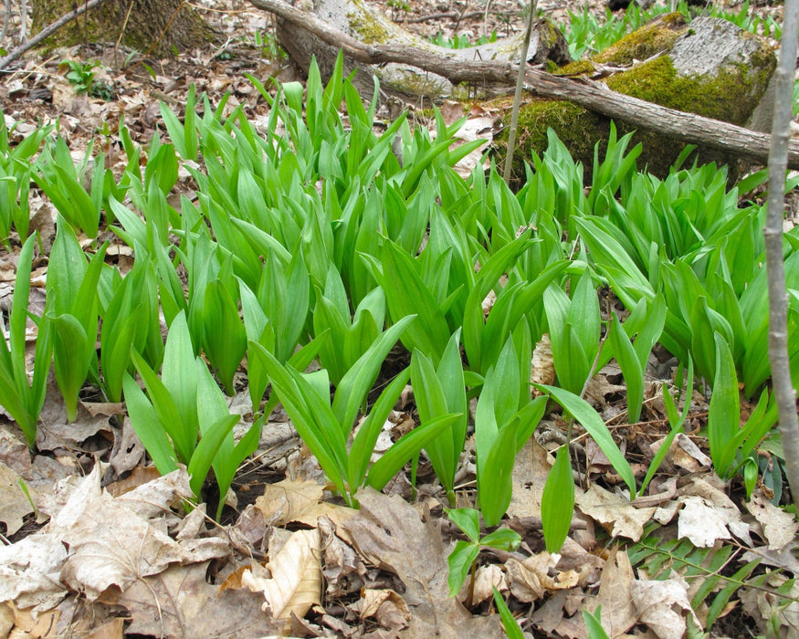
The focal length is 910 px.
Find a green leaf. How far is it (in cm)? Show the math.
Location: (724, 409)
Opposite edges: (720, 334), (722, 476)
Apparent size = √((722 - 720)² + (476 - 334)²) = 142 px
Physical size ≈ 14.0 cm
Depth = focal length · physical size / apparent size = 910 · 14.0 / 142 = 89.7 cm
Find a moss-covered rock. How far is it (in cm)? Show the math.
Location: (661, 79)
Opposite edges: (499, 140), (771, 49)
Apparent size = √((771 - 499)² + (140 - 49)²) = 287 px
Physical size ≈ 55.5 cm
Depth = focal length · physical size / apparent size = 910 · 55.5 / 287 = 176.0 cm
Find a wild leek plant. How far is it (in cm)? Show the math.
Location: (343, 414)
Opposite edges: (250, 343), (405, 462)
Apparent size = √((405 - 250)² + (462 - 343)²) = 195 px
Physical size ≈ 18.1 cm
Depth = focal length · physical size / apparent size = 910 · 18.1 / 195 = 84.5 cm
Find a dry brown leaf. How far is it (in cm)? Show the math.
Location: (298, 504)
Opposite edges: (256, 499), (354, 510)
Apparent size = √((354 - 256)² + (510 - 499)²) = 99 px
Physical size ≈ 9.6 cm
Depth = focal length · physical size / apparent size = 910 · 9.6 / 99 = 88.2 cm
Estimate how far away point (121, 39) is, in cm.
244.4
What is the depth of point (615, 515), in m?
0.878
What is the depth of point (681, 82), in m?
1.765
